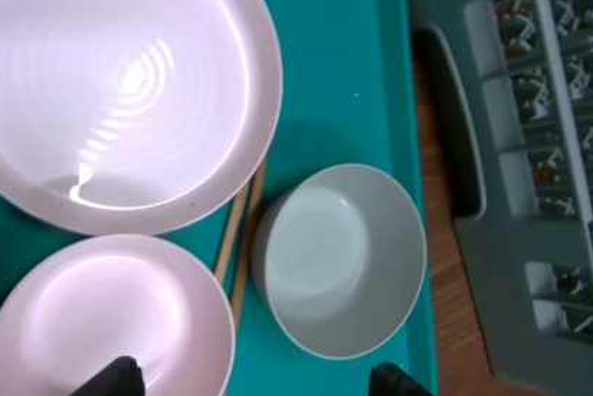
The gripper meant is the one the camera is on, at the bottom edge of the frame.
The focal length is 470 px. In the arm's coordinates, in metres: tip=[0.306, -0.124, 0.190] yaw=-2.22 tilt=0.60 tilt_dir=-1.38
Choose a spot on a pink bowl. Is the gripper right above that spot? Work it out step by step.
Pink bowl: at (107, 337)
Going straight down, the gripper lands at: (117, 267)
Gap right in the picture ≈ -0.005 m
Gap up in the picture ≈ -0.040 m
Picture right, in the arm's axes = (cos(yaw), sin(yaw)) = (cos(-2.22), sin(-2.22)) = (-0.605, -0.797)
Picture up, in the arm's axes = (-sin(yaw), cos(yaw)) = (0.797, -0.605)
Move = gap right × picture right + gap up × picture up = -0.005 × (-0.605, -0.797) + (-0.040) × (0.797, -0.605) = (-0.029, 0.028) m
Goal = tip + move = (0.306, -0.124) + (-0.029, 0.028) = (0.277, -0.096) m
Distance to move = √((-0.029)² + 0.028²) = 0.040 m
Lined up (within 0.02 m)? 0.040 ≥ 0.02, so no
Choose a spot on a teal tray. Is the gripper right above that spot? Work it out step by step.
Teal tray: at (343, 85)
Going straight down, the gripper lands at: (117, 267)
Gap right in the picture ≈ 0.156 m
Gap up in the picture ≈ 0.122 m
Picture right, in the arm's axes = (cos(yaw), sin(yaw)) = (cos(-2.22), sin(-2.22)) = (-0.605, -0.797)
Picture up, in the arm's axes = (-sin(yaw), cos(yaw)) = (0.797, -0.605)
Move = gap right × picture right + gap up × picture up = 0.156 × (-0.605, -0.797) + 0.122 × (0.797, -0.605) = (0.003, -0.198) m
Goal = tip + move = (0.306, -0.124) + (0.003, -0.198) = (0.309, -0.322) m
Distance to move = √(0.003² + (-0.198)²) = 0.198 m
Lined up (within 0.02 m)? 0.198 ≥ 0.02, so no
